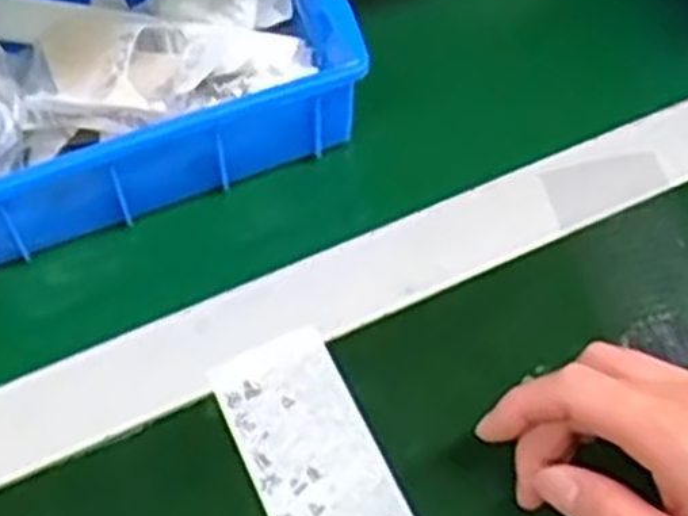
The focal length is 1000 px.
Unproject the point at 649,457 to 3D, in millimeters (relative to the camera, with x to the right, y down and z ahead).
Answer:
(104, 67, 347)

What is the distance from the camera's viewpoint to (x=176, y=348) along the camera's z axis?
445mm

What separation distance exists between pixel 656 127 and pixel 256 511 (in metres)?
0.266

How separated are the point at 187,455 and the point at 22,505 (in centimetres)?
6.6

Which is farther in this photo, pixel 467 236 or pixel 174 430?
pixel 467 236

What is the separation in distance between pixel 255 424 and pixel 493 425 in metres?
0.102

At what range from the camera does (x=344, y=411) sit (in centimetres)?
42.5

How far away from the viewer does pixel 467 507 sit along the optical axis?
407 millimetres

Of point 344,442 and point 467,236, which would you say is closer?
point 344,442

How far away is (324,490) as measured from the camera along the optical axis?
41.1 centimetres

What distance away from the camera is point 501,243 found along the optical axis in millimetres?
466

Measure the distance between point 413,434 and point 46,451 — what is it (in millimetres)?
150

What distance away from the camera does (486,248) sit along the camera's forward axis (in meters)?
0.464

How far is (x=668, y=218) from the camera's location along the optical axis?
0.463 meters

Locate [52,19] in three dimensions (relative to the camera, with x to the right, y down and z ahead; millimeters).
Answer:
(-134, -109, 453)

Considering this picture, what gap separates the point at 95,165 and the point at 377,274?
0.132 m

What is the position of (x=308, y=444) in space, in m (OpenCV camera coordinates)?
(-0.014, 0.076, 0.419)

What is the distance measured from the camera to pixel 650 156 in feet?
1.598

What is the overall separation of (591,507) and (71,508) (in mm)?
201

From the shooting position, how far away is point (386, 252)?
45.7cm
